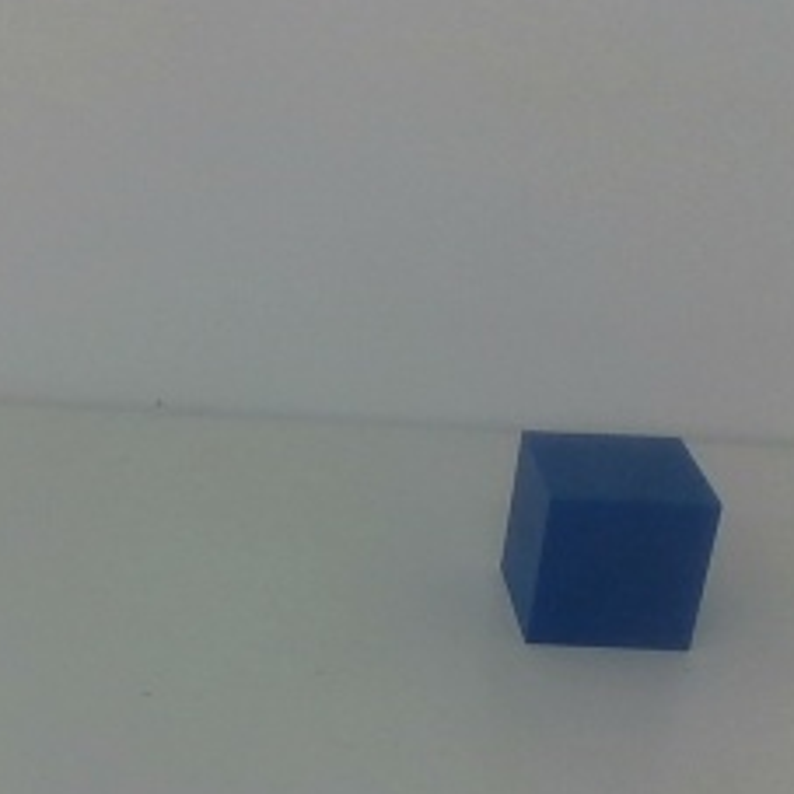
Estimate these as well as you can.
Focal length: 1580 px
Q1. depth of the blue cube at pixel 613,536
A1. Around 18.4in.

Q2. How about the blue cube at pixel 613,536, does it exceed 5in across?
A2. No.

